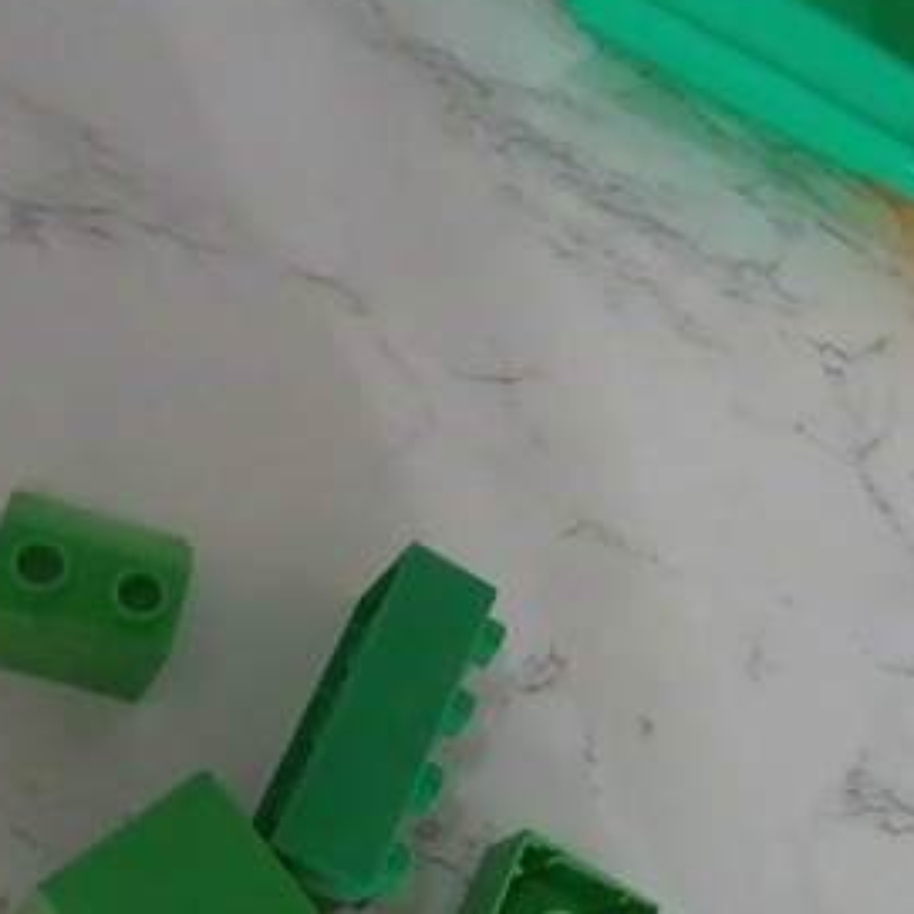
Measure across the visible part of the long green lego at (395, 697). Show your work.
Physical size ~ 6.5 cm
Opposite edges: (313, 890), (453, 564)
Size in the image = sqrt((453 - 313)**2 + (890 - 564)**2) = 355 px
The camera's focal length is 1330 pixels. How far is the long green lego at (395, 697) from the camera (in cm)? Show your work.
Depth = focal length * physical size / size in the image = 1330 * 6.5 / 355 = 24.4 cm
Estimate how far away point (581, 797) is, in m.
0.28
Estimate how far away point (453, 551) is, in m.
0.29
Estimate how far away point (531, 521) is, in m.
0.30
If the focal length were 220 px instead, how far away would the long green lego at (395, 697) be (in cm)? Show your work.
Depth = focal length * physical size / size in the image = 220 * 6.5 / 355 = 4.0 cm
